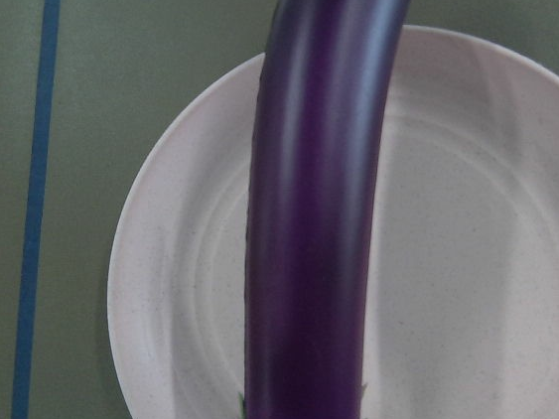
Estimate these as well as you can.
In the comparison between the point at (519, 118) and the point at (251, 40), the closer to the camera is the point at (519, 118).
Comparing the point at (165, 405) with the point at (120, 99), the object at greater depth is the point at (120, 99).
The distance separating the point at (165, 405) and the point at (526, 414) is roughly sixteen centimetres.
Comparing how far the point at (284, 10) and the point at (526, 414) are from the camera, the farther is the point at (526, 414).
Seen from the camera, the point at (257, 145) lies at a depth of twelve centimetres.
